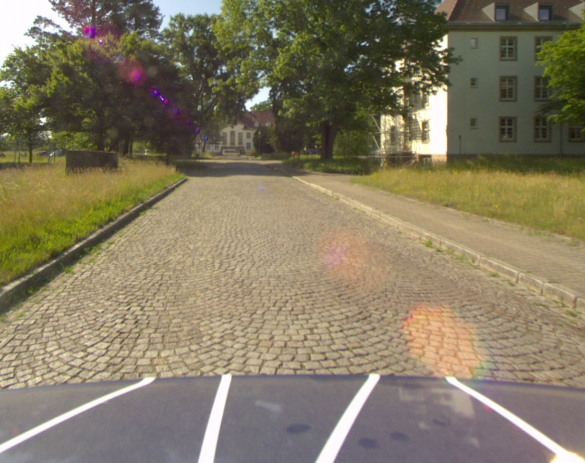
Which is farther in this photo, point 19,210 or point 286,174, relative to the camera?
point 286,174

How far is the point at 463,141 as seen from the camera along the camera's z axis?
39.6 meters

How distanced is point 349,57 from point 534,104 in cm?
1986

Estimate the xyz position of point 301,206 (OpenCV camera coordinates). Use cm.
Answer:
(15, -78, 1303)

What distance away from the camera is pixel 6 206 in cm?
793

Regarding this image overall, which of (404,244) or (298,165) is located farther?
(298,165)

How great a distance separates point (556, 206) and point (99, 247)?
8425 millimetres

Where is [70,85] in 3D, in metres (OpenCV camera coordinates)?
(-15.99, -10.31, 28.14)

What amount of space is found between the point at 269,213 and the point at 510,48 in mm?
36650

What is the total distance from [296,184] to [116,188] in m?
10.4

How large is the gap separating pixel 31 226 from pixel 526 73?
1669 inches

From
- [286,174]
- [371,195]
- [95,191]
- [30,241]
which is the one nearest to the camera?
[30,241]

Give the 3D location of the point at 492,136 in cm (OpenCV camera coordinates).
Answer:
(1675, -843, 3979)

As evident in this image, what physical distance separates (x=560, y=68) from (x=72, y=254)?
35.9m

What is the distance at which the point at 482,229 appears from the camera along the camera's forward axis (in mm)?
9590

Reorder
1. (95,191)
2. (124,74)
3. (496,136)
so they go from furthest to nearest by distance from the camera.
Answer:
(496,136)
(124,74)
(95,191)

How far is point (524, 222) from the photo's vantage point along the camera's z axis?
9.33 meters

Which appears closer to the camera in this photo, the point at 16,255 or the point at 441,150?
the point at 16,255

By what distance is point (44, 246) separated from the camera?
21.0 feet

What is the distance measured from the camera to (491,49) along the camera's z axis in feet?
126

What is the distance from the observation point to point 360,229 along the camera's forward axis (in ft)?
33.3

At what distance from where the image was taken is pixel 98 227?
836cm

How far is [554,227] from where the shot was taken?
8.67 m
